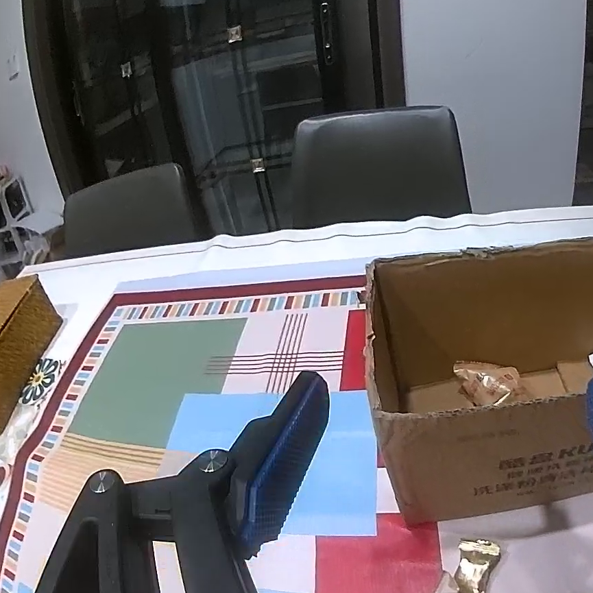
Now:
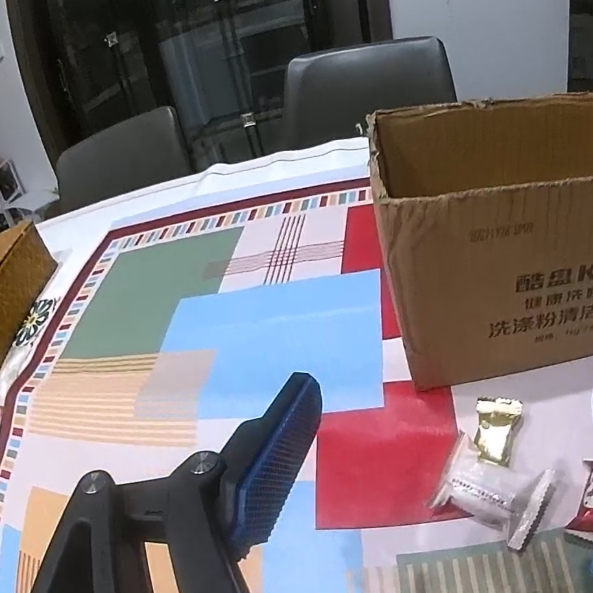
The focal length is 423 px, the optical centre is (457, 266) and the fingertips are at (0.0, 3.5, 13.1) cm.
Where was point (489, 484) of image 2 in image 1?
out of view
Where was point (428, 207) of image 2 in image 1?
[418, 422]
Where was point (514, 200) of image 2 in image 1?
[500, 416]
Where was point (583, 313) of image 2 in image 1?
[561, 476]
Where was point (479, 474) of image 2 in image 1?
out of view
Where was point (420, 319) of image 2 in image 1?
[410, 486]
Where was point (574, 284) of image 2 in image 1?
[554, 461]
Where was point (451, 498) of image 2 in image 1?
out of view
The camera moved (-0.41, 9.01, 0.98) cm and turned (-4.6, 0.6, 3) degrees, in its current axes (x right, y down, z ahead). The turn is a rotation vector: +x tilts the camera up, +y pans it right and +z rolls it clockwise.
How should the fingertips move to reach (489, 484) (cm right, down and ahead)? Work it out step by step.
Same point in image 1: out of view, so can't triangulate
Estimated depth ~ 20.9 cm
Right of the camera ~ 1.8 cm
Down from the camera ~ 11.9 cm
Offset = (right, down, depth) - fingertips = (1.8, 11.9, 20.9) - (0.0, 3.5, 13.1) = (1.8, 8.4, 7.8) cm
Between the fingers? no
